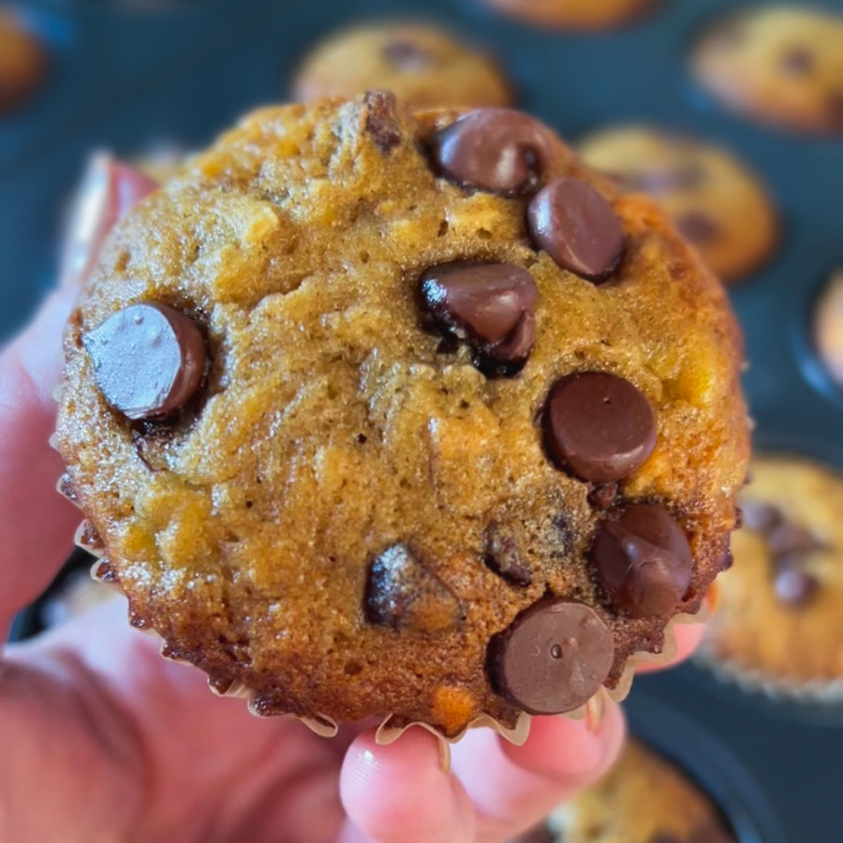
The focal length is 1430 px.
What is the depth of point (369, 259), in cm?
13.6
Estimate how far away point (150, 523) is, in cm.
13.2
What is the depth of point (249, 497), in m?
0.131
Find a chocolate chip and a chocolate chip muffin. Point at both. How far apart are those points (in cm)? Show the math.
Chocolate chip: pixel (494, 151), depth: about 14.0 cm
Chocolate chip muffin: pixel (404, 415), depth: about 13.1 cm
Offset across the image: about 2.7 cm
Depth offset = 14.0 - 13.1 = 0.9 cm
Distance = sqrt(offset across the image^2 + depth offset^2) = sqrt(2.7^2 + 0.9^2) = 2.8 cm
